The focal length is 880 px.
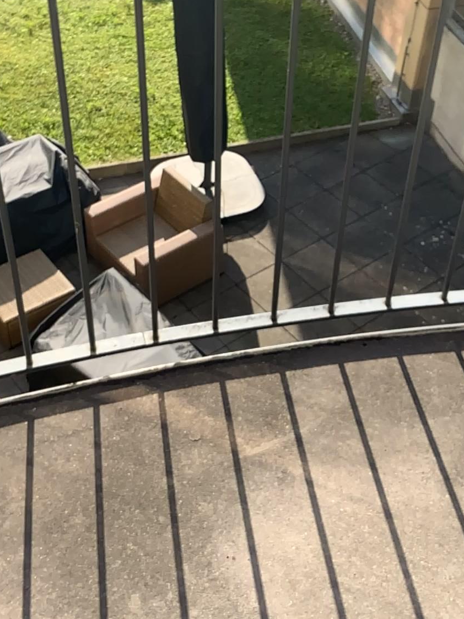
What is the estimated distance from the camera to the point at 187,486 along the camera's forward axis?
164 cm

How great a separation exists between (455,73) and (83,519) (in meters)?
1.02

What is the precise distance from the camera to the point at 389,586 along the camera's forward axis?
153 centimetres

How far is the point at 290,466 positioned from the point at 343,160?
0.58 m

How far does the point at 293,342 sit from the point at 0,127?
0.74 m

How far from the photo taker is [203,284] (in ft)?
5.87

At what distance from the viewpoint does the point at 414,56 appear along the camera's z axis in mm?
1456

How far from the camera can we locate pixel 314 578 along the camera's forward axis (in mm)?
1528

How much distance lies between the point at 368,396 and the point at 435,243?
13.2 inches

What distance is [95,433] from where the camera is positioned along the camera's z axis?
5.63 feet

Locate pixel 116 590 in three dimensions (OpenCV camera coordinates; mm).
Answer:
(-189, 457, 1499)

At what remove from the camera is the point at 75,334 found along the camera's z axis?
1.80 metres

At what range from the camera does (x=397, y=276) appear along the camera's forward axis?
5.89ft

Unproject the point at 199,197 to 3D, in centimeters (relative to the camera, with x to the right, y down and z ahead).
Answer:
(-6, -20, 161)

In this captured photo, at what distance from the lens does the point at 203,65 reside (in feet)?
4.65

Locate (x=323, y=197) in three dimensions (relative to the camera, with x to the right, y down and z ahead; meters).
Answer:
(0.18, -0.22, 1.70)
